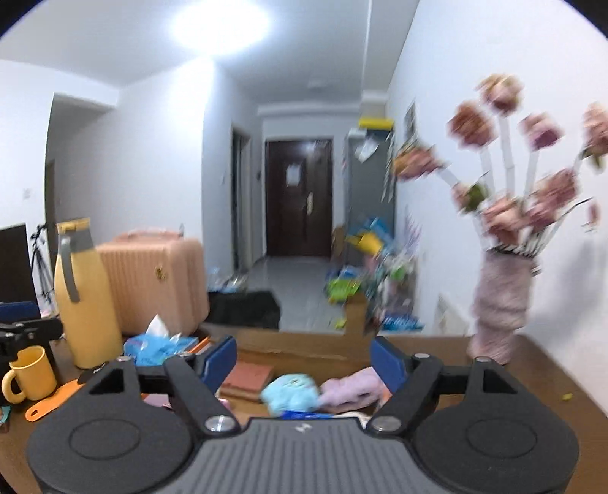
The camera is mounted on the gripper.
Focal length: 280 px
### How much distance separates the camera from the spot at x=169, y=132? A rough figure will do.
254cm.

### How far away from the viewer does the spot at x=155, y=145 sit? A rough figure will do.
259cm.

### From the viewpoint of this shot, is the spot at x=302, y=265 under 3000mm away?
Nope.

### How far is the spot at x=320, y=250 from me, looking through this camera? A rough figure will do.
495cm.

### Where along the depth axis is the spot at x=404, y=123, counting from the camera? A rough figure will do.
219cm.

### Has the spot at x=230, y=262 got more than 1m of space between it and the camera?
Yep.

